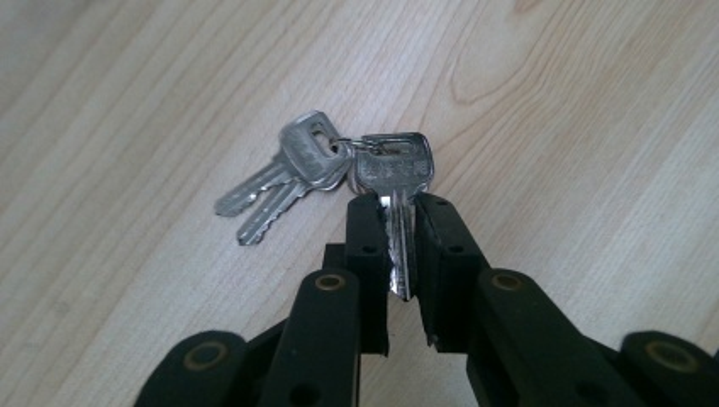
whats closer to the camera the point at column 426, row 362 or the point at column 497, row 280 point at column 497, row 280
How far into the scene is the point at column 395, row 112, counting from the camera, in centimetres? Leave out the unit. 13.5
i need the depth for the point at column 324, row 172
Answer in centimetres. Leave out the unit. 11.1
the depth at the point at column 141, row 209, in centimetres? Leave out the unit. 13.1
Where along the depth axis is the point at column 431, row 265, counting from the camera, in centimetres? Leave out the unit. 8.4
